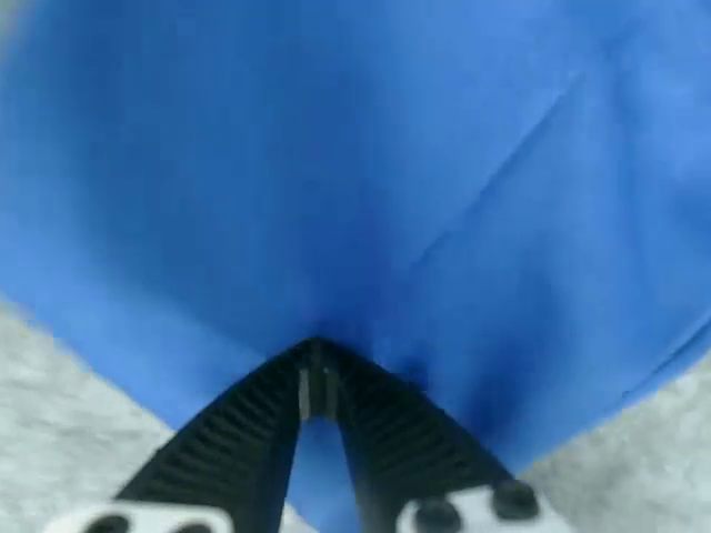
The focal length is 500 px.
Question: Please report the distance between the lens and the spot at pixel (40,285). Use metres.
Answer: Estimated at 0.126 metres.

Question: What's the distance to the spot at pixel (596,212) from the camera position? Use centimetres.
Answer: Roughly 11.9 centimetres.

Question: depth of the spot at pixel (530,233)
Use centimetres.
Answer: Roughly 12.2 centimetres from the viewpoint.

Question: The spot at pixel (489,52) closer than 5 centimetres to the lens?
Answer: no

